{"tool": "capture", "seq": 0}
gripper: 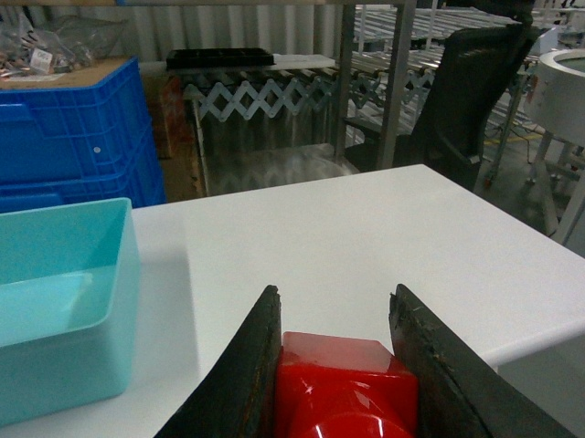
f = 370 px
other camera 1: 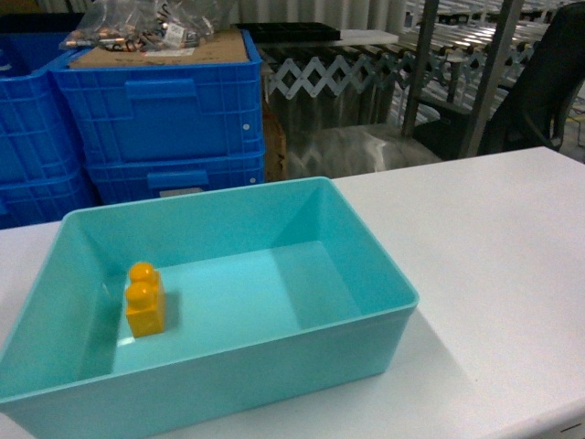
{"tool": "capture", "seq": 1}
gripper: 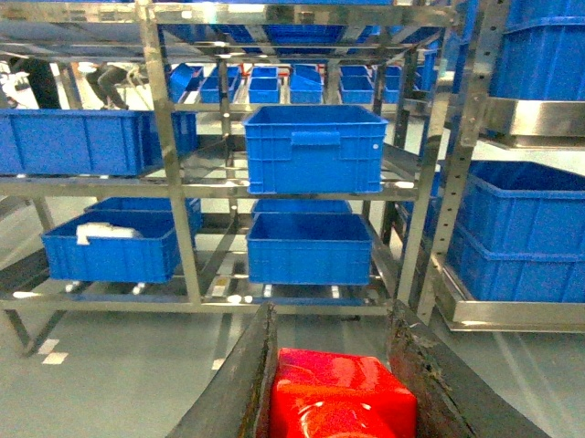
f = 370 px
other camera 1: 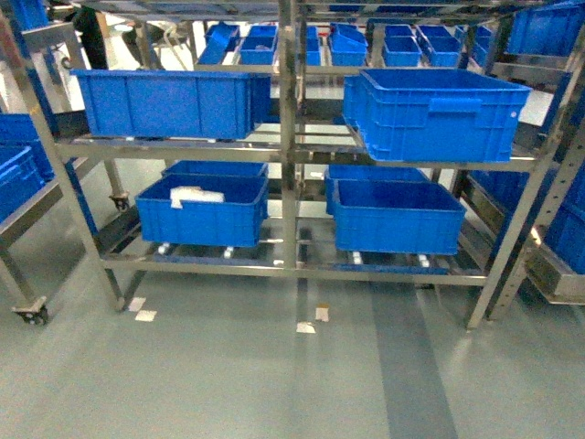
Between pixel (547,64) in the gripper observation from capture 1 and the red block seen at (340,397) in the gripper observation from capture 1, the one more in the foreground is the red block seen at (340,397) in the gripper observation from capture 1.
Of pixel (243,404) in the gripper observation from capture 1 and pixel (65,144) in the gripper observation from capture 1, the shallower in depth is pixel (243,404) in the gripper observation from capture 1.
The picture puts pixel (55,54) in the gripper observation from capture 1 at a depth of 1256 mm.
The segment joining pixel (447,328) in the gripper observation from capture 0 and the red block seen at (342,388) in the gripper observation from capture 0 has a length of 28 mm.
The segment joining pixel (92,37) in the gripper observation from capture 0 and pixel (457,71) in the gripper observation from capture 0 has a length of 1025 mm.
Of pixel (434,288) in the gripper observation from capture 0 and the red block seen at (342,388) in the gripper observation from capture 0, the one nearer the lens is the red block seen at (342,388) in the gripper observation from capture 0.
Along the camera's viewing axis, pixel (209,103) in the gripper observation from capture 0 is 1532 mm out.
